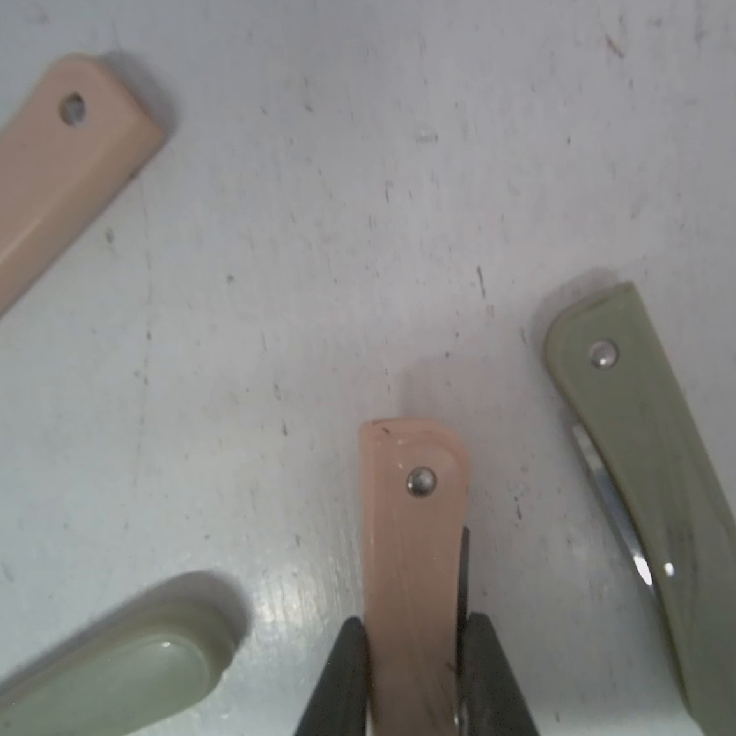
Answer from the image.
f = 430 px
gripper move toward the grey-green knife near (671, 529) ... 5.4 centimetres right, then 2.7 centimetres up, then 0.3 centimetres forward
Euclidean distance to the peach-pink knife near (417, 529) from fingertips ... 2.8 centimetres
